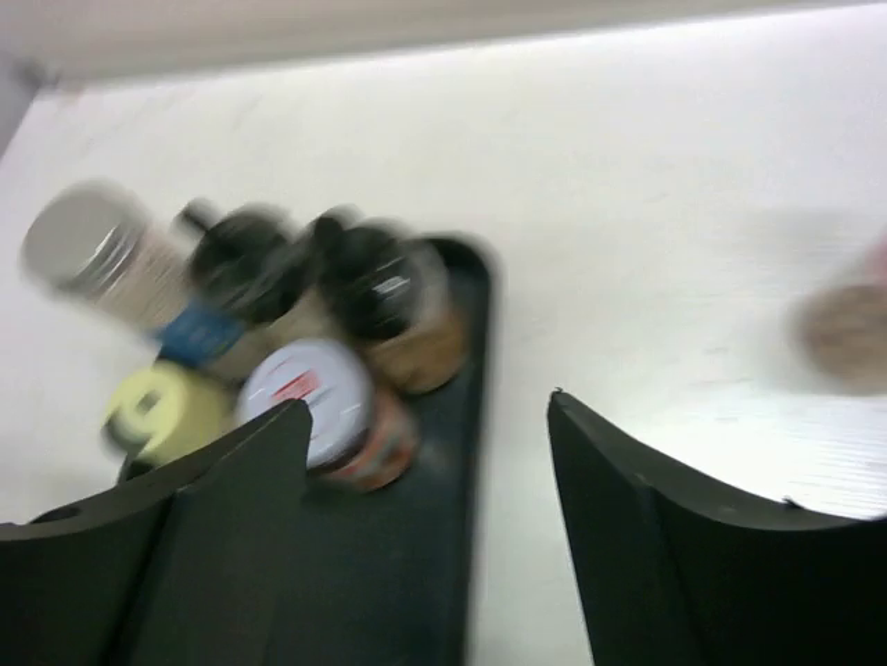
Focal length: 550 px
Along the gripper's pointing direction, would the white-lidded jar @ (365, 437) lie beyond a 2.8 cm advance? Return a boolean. True
